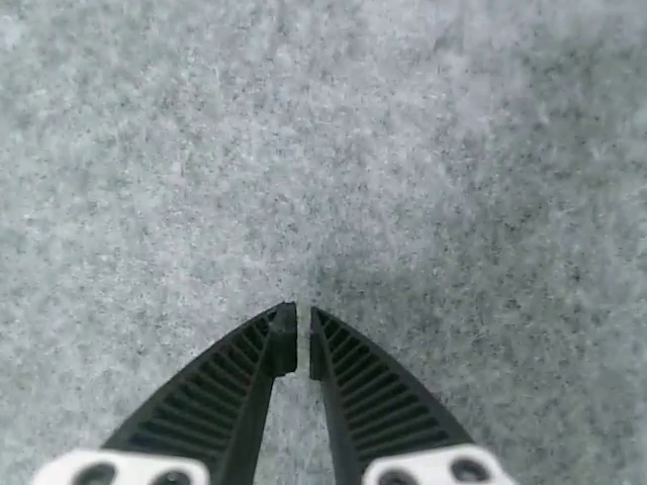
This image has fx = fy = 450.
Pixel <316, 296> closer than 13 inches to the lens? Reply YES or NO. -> YES
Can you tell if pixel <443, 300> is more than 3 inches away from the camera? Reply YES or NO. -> YES
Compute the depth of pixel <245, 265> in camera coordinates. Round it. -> roughly 6 inches
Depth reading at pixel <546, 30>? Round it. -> roughly 6 inches
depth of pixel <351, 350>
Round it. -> roughly 4 inches
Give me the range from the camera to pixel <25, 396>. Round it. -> roughly 6 inches
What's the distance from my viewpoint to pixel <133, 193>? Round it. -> roughly 6 inches
